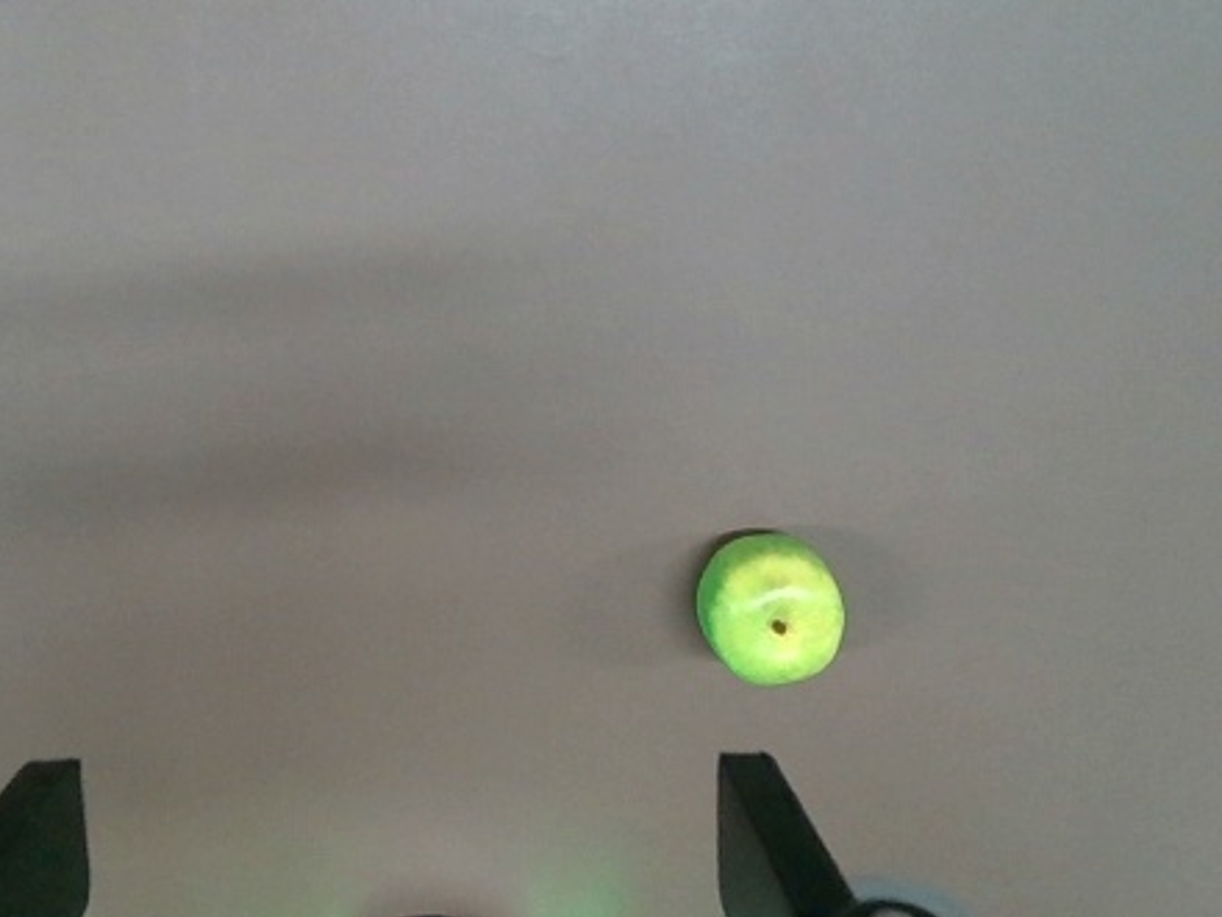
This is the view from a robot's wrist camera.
Check whether the apple measures more than 2 inches from side to side. Return a boolean.

true

